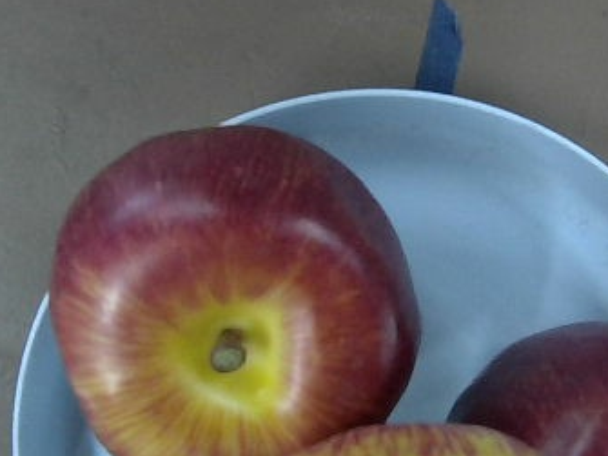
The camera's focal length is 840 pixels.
### Let me check the distance from the surface at (429, 411) to the surface at (209, 371). (Unit: inches)
~3.3in

### Distance from camera to the surface at (429, 411): does it exceed 5in?
yes

### Camera-to-surface at (225, 249) range? (Unit: inches)
~6.0in

### Does the surface at (518, 48) sit beyond the 20in mark from the camera?
no

### what is distance of the surface at (113, 122) to the camera
(Unit: inches)
~8.7in

